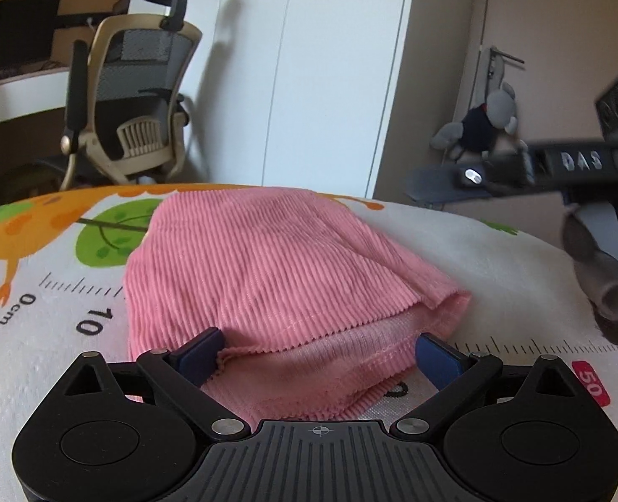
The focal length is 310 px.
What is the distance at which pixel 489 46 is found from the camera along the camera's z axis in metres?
0.790

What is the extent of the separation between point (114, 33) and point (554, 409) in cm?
97.5

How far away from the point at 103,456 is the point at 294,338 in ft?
0.326

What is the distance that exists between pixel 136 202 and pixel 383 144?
573mm

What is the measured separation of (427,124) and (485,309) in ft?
2.578

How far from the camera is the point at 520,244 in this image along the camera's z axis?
39.1cm

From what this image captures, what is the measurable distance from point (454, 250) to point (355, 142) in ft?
1.637

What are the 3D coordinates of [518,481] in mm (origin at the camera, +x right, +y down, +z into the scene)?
(38, 42, 35)

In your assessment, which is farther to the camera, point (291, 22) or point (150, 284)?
point (291, 22)

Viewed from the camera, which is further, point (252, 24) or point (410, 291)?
point (252, 24)

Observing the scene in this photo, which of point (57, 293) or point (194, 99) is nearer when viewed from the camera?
point (57, 293)

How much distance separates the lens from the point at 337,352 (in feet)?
0.449

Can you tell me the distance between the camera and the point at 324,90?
759mm

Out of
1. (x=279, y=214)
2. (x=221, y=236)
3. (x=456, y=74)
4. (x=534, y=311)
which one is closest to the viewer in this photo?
(x=221, y=236)

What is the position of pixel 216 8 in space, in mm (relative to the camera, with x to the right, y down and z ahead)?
(-362, -933, 898)

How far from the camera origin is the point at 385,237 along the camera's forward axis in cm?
24.5

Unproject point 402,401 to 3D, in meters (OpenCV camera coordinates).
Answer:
(0.054, 0.088, 0.162)

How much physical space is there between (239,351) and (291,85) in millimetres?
866

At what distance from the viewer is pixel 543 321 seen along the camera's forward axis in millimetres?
246

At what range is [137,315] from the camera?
14.5 centimetres

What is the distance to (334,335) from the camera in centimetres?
14.1

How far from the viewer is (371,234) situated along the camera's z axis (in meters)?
0.241

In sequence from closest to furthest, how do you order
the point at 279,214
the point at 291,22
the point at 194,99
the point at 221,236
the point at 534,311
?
the point at 221,236 → the point at 279,214 → the point at 534,311 → the point at 291,22 → the point at 194,99
